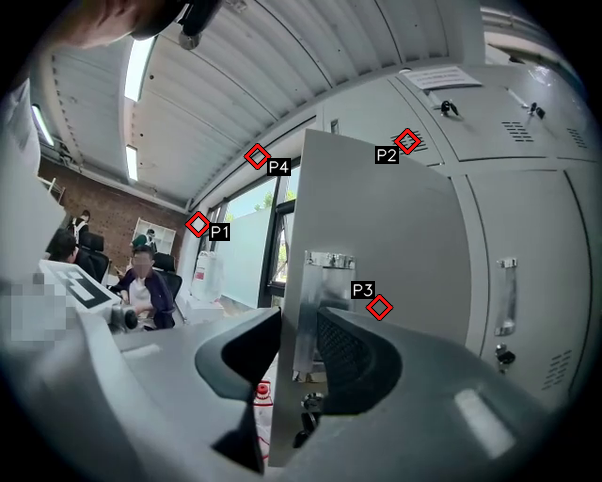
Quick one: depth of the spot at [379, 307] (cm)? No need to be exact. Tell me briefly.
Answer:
Roughly 10cm.
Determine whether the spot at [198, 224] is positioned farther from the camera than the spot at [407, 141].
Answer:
Yes
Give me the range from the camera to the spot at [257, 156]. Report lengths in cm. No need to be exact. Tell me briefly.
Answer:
It's about 166cm away.
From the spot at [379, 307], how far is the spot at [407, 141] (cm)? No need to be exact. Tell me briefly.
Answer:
Straight line: 32cm.
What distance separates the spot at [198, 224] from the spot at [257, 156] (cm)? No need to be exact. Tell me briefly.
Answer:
That's roughly 255cm.
